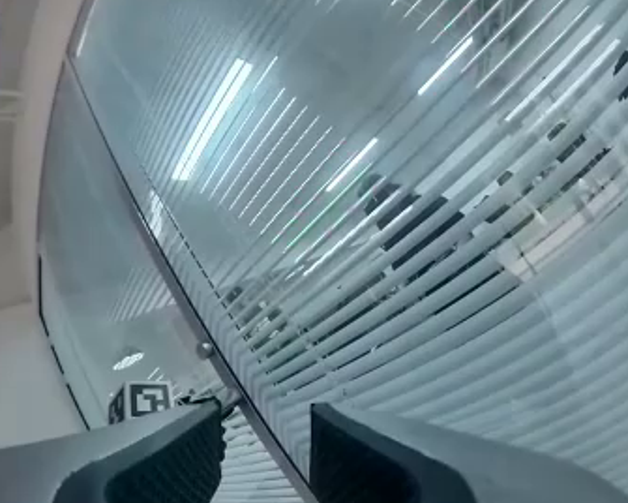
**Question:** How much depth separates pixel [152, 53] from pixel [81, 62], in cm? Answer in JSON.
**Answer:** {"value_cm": 15.8}

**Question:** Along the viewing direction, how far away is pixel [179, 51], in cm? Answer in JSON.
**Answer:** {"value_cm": 42.2}

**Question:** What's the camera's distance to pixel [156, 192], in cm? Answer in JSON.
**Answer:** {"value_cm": 49.4}

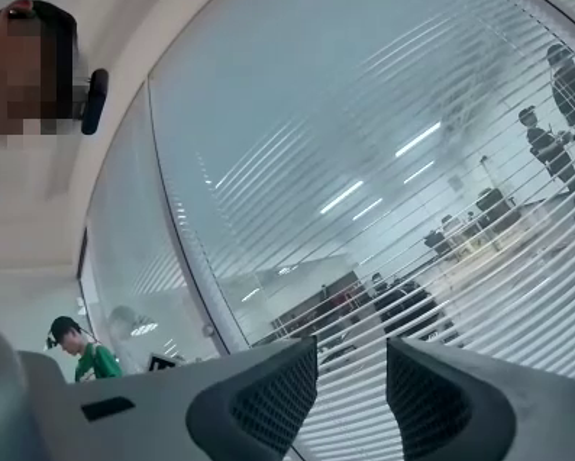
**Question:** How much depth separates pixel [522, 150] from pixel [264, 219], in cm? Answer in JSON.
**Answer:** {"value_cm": 26.7}

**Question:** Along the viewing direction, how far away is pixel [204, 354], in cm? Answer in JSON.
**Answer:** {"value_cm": 55.9}

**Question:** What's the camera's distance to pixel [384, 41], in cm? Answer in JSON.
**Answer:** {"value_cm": 32.4}

